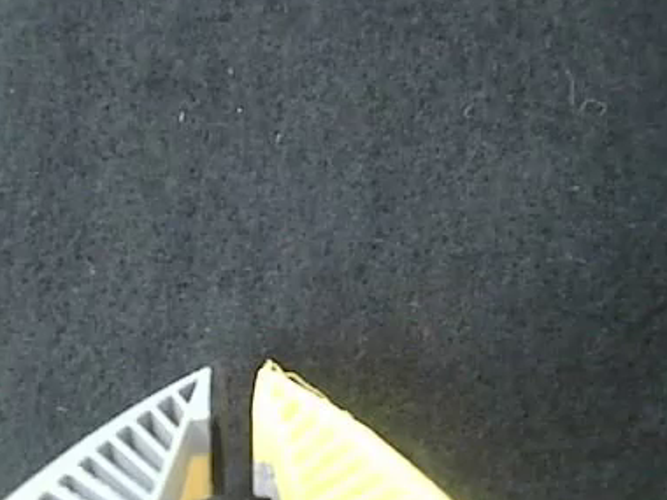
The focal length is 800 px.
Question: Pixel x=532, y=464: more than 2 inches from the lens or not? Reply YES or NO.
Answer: YES

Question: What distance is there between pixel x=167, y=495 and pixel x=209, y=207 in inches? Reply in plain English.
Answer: It comes to 2.1 inches.

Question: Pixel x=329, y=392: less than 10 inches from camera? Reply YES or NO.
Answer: YES

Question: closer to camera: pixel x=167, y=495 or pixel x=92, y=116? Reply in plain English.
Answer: Pixel x=167, y=495, by the look of it.

